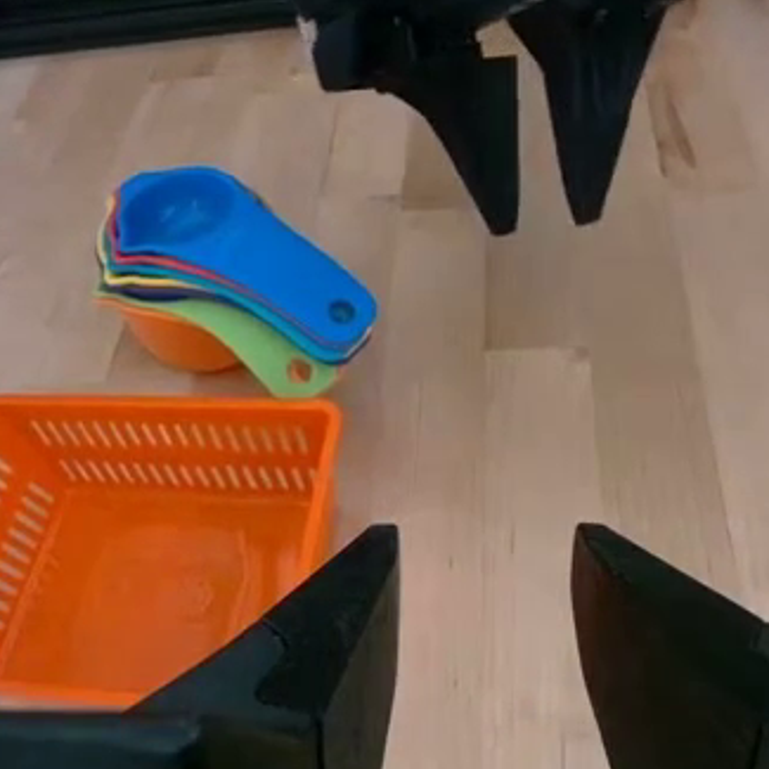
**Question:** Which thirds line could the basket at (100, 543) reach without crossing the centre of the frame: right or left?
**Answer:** left

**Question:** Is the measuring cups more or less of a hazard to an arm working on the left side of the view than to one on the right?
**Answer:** more

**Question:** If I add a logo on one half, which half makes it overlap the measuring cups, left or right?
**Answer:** left

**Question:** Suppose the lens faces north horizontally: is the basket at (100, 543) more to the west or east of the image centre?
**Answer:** west

